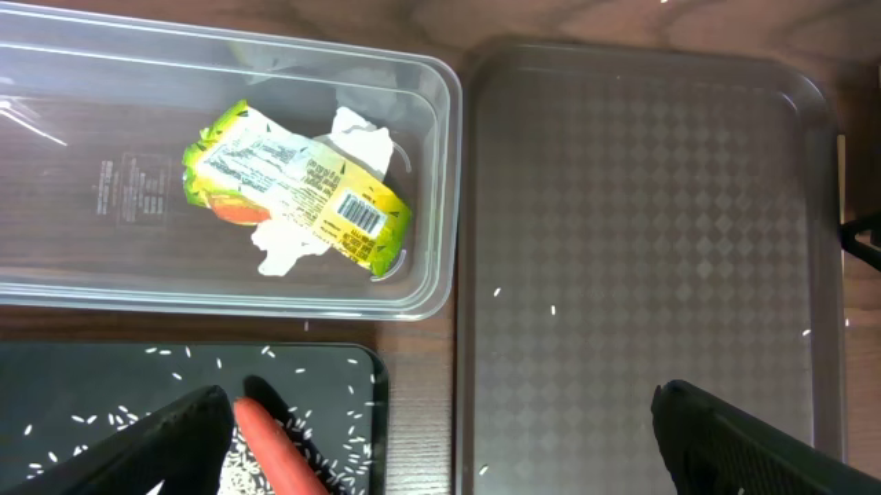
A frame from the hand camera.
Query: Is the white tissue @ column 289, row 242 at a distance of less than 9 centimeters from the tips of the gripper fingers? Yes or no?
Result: no
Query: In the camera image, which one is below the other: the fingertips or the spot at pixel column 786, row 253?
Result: the fingertips
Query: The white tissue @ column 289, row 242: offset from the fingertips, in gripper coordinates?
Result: left by 9.9 centimeters, down by 5.2 centimeters, forward by 19.0 centimeters
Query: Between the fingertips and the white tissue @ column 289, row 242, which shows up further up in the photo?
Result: the white tissue @ column 289, row 242
